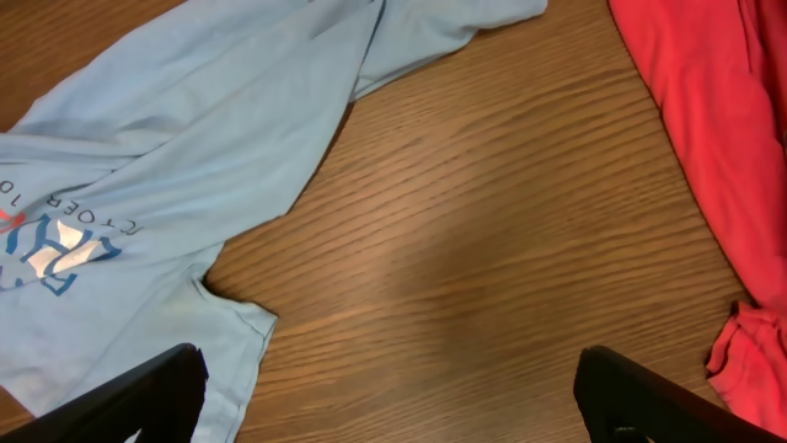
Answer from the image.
Input: Am I, at my fingertips, closer than 500 mm to the red cloth @ column 701, row 147?
Output: yes
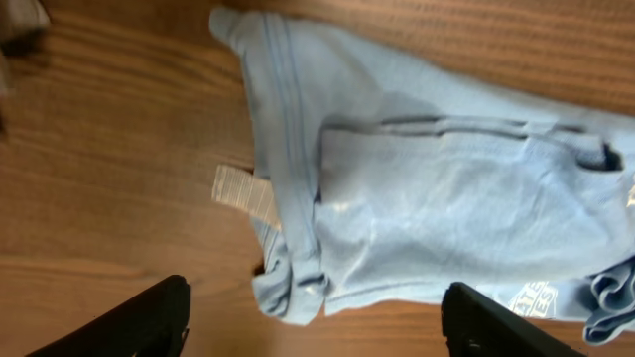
Input: Am I, at my fingertips, closer than 60 mm to the small pale tag @ column 243, row 188?
Output: no
